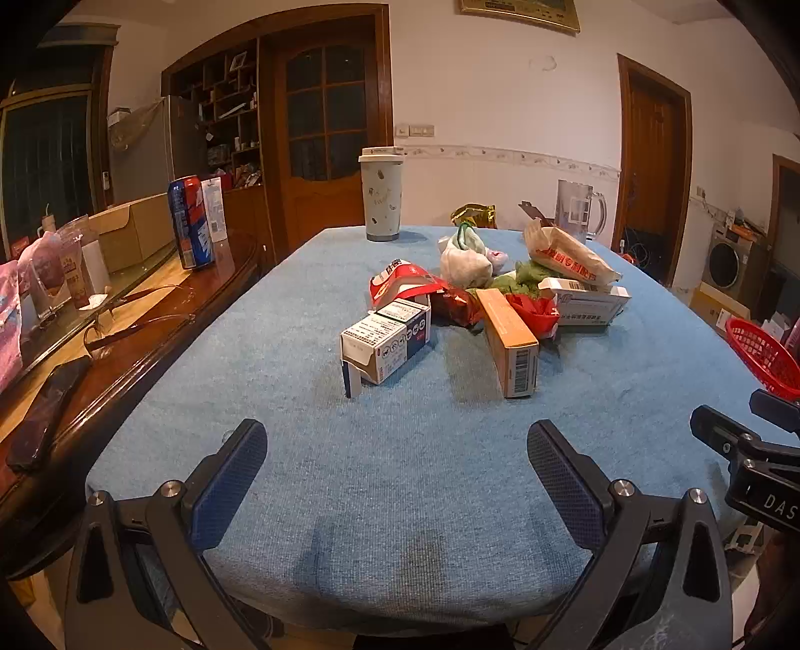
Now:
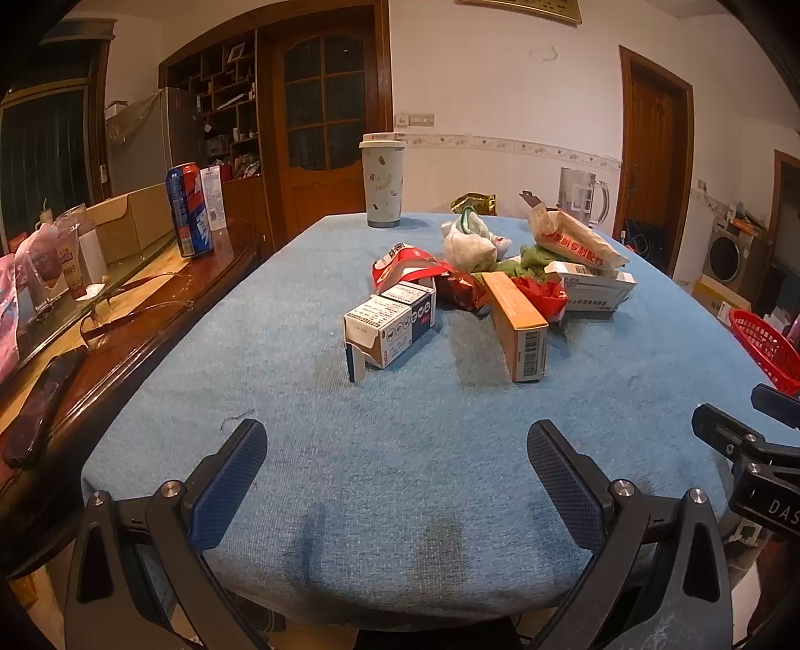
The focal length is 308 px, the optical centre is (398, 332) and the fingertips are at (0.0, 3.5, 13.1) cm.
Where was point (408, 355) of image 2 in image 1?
[403, 372]
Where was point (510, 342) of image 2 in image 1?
[502, 359]
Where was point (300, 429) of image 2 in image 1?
[298, 443]
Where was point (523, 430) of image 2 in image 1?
[513, 444]
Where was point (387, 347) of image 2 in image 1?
[382, 364]
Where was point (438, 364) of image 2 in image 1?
[432, 381]
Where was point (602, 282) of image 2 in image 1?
[596, 297]
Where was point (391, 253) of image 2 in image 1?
[388, 269]
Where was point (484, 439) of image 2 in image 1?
[475, 454]
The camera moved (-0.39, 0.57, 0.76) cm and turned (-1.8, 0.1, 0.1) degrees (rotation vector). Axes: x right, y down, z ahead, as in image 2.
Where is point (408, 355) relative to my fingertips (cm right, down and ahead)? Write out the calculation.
Same point in image 1: (403, 372)
Lens distortion: small
With the camera's turn undone = (403, 372) rotated by (1.8, -0.1, -0.1) degrees = (403, 362)
Disparity in y = 362 - 355 = 7 px, too small to triangulate
Estimated depth ≈ 23.8 cm
Right of the camera = (x - centre x) × depth / focal length = (408 - 398) × 23.8 / 308 = 0.8 cm
Down from the camera = (y - centre y) × depth / focal length = (355 - 332) × 23.8 / 308 = 1.8 cm
From the fingertips = (right, down, depth) - fingertips = (0.8, 1.8, 23.8) - (0.0, 3.5, 13.1) = (0.8, -1.7, 10.7) cm
Would closing now pinch that exact spot? no
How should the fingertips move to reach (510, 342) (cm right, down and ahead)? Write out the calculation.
Same point in image 1: (502, 359)
Lens distortion: small
With the camera's turn undone = (502, 359) rotated by (1.8, -0.1, -0.1) degrees = (501, 349)
Disparity in x = 501 - 510 = -9 px, too small to triangulate
Estimated depth ≈ 20.2 cm
Right of the camera ≈ 7.8 cm
Down from the camera ≈ 0.7 cm
From the fingertips = (right, down, depth) - fingertips = (7.8, 0.7, 20.2) - (0.0, 3.5, 13.1) = (7.8, -2.8, 7.1) cm
Would closing now pinch that exact spot? no
